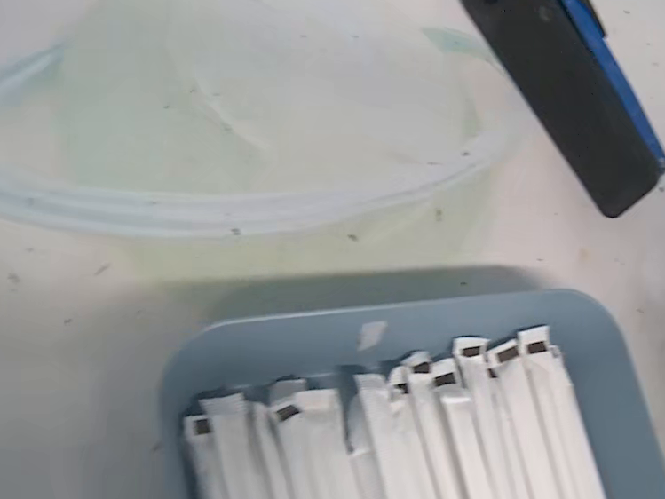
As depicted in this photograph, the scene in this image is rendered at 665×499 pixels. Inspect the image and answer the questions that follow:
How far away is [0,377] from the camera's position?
21.5cm

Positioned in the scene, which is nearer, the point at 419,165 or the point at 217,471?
the point at 217,471

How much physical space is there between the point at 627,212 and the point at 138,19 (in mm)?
260

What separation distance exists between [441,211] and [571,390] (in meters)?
0.101

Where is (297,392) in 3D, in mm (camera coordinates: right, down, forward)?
(-12, 50, 218)

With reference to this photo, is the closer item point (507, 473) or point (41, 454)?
point (41, 454)

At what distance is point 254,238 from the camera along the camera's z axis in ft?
0.855

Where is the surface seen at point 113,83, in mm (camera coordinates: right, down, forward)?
(-86, -60, 277)

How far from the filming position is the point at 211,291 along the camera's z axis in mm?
246

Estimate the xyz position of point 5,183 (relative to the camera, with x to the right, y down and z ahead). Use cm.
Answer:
(-11.5, -1.9, 24.7)

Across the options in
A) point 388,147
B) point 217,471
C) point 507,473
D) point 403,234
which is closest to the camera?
point 217,471

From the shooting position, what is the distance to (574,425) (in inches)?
9.49

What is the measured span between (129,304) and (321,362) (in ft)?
0.239

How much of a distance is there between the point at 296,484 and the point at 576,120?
23.4 centimetres

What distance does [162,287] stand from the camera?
0.242 metres

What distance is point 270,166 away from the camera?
27.8 centimetres

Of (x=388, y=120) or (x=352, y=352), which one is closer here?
(x=352, y=352)

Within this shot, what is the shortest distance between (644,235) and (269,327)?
0.233 metres

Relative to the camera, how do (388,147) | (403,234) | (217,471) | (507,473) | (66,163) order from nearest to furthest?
(217,471)
(507,473)
(66,163)
(403,234)
(388,147)

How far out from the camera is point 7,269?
0.761 feet

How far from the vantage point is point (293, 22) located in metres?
0.320

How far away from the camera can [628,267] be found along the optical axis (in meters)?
0.310

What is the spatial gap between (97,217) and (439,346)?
0.140 metres
